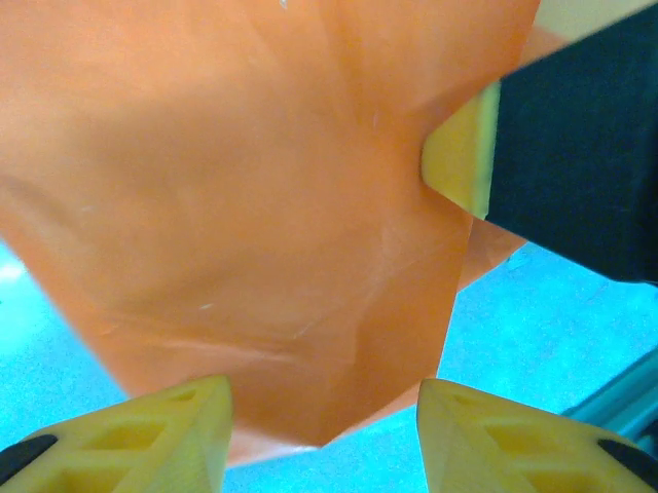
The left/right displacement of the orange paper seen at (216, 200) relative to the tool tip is 3.8 cm to the left.
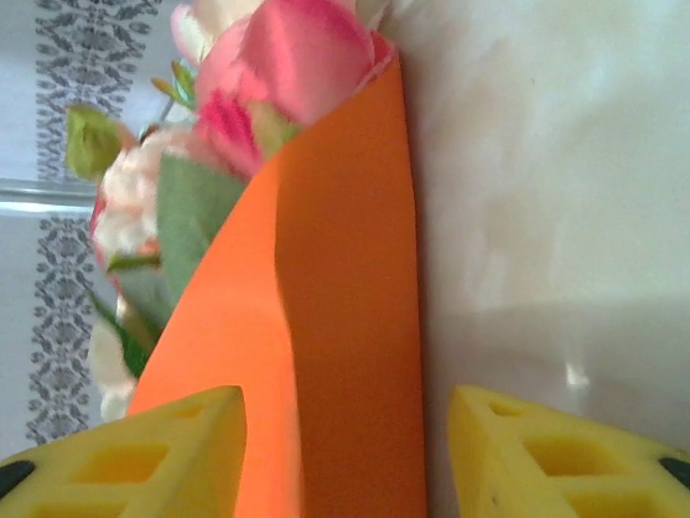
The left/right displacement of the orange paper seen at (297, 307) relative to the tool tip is 1.1 cm to the left.
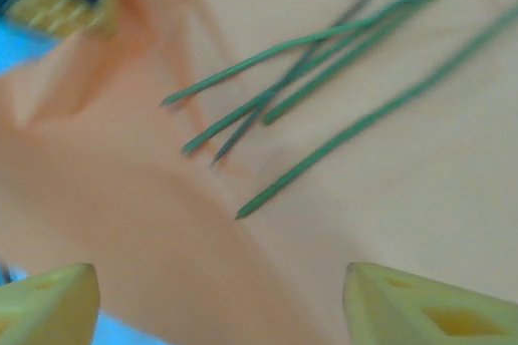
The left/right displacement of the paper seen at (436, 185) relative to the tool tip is 13.0 cm to the right.
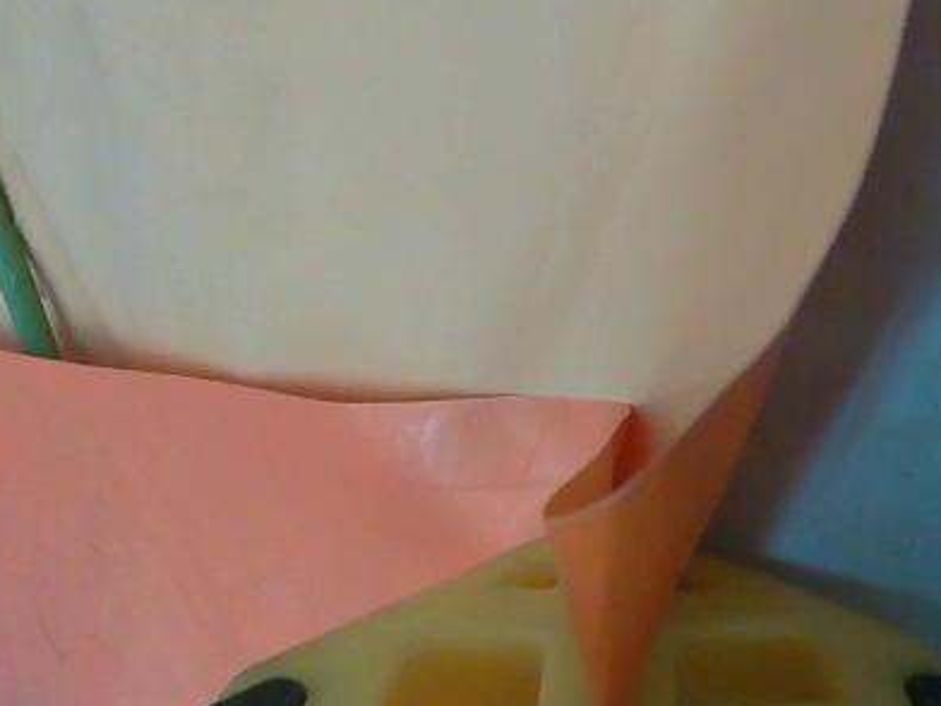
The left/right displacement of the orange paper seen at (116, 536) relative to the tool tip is 8.3 cm to the left.
